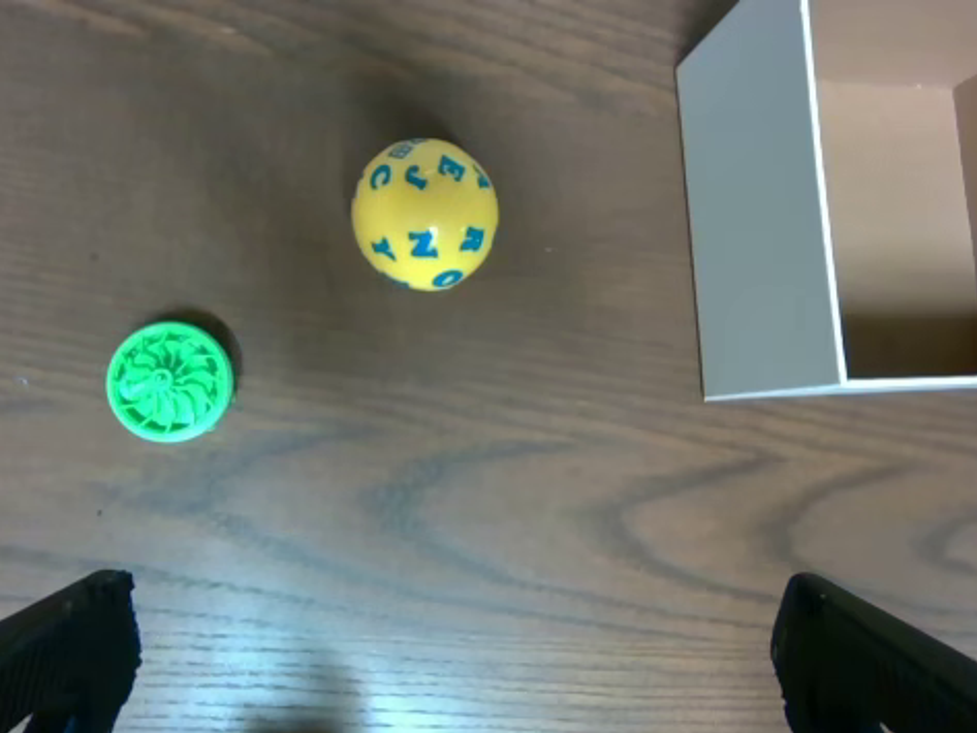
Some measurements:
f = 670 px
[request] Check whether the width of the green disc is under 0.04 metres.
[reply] No
